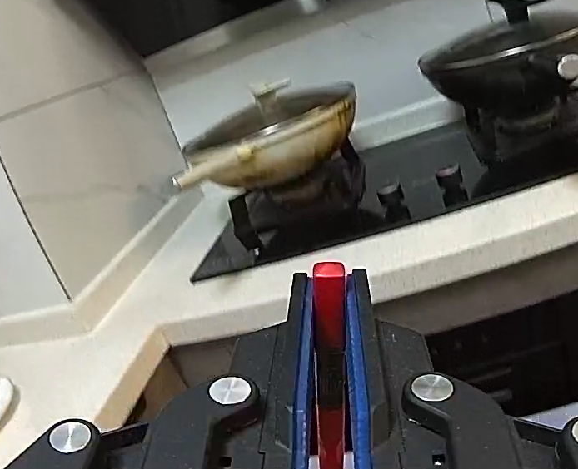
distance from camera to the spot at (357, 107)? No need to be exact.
Roughly 113 centimeters.
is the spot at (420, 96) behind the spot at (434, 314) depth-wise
Yes.
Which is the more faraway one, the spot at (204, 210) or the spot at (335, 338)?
The spot at (204, 210).
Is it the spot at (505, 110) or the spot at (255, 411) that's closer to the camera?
The spot at (255, 411).
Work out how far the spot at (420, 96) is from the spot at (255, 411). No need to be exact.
Roughly 110 centimeters.
